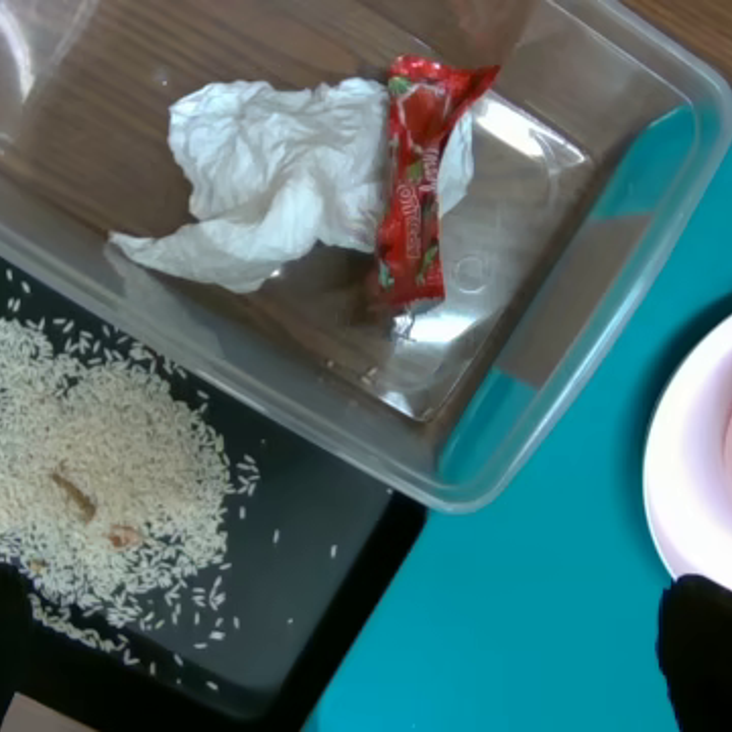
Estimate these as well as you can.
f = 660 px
How far across, left or right, is the red wrapper at x=438, y=90 from the jaws?
Roughly 4.1 cm right.

Q: lateral offset of the white napkin at x=279, y=151 from the end effector's fingertips.
Close to 2.9 cm left.

How far does the TCP still need to travel forward to reach the level of the white napkin at x=279, y=151?
Roughly 22.0 cm.

What vertical jog, in the gripper's own frame, puts the fingertips in line with the teal tray at x=505, y=641?
Jog 21.5 cm down.

For the black tray at x=330, y=509, what's the left/right correction for the gripper?
Approximately 0.9 cm left.

Ignoring left-right and up-down, how far ahead of the fingers along the approach axis is the red wrapper at x=438, y=90?
25.4 cm forward.

